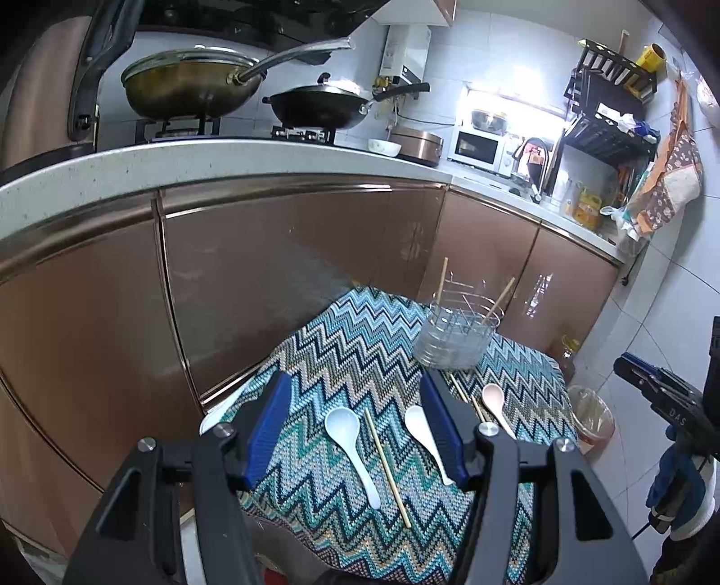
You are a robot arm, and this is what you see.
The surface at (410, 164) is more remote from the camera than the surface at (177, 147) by 47.6 centimeters.
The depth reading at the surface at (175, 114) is 35.3 centimeters.
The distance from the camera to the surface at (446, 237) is 121.4 centimeters.
